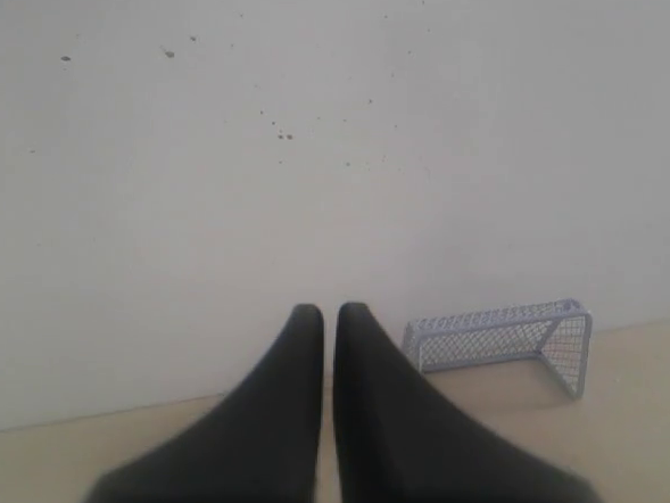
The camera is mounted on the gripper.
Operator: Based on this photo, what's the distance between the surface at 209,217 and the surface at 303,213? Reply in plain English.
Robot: The distance is about 10.2 cm.
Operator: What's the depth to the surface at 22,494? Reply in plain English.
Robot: Maybe 60.1 cm.
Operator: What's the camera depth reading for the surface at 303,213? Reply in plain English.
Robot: About 62.3 cm.
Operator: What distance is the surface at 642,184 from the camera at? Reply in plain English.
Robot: Depth: 67.5 cm.
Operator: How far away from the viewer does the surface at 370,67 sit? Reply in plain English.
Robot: Maybe 56.0 cm.
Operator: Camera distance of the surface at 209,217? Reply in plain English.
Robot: The camera is 60.9 cm from the surface at 209,217.
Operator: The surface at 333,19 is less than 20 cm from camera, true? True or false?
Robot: False
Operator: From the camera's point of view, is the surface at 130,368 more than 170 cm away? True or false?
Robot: False
